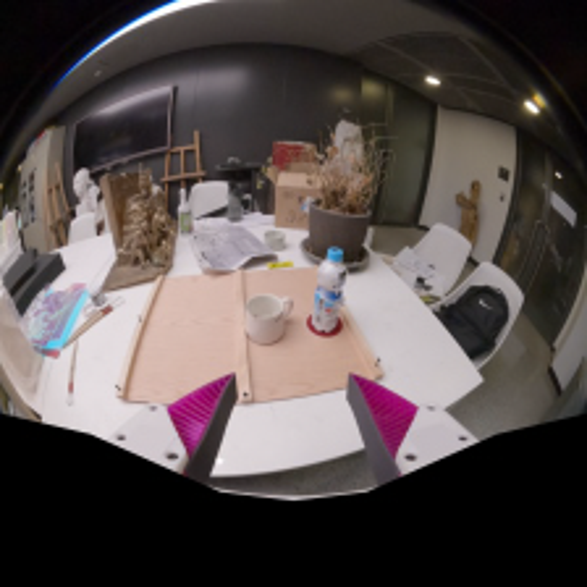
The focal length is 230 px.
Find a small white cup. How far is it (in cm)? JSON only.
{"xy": [268, 318], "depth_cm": 46.6}
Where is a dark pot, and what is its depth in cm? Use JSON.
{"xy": [336, 226], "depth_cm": 71.9}
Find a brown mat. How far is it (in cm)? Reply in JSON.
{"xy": [197, 336], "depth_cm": 50.7}
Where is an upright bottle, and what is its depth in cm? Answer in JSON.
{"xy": [328, 292], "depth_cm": 47.3}
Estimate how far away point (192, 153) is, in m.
2.027
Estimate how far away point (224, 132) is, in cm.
200.1
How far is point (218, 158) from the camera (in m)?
2.164
